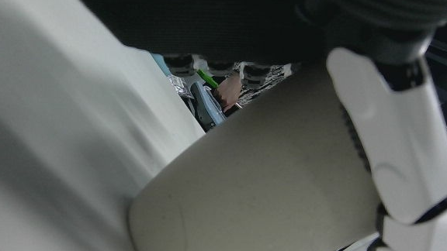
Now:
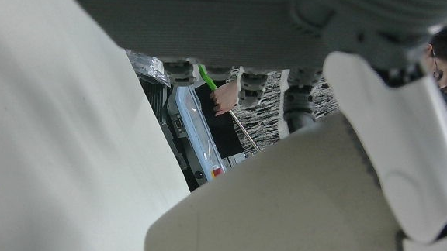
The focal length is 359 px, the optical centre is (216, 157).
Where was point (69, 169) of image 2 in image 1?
hidden
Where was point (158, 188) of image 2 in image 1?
hidden
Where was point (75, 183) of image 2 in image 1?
hidden
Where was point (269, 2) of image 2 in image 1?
on the gripper
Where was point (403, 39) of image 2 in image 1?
on the gripper
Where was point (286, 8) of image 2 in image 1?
on the gripper
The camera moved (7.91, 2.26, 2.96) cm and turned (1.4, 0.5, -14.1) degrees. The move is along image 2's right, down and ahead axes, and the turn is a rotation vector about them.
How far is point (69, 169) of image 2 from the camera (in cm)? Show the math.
Same point in image 1: hidden, so can't triangulate
Depth ≈ 24.9 cm
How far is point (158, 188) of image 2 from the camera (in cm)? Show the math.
Same point in image 1: hidden, so can't triangulate
Depth ≈ 42.9 cm
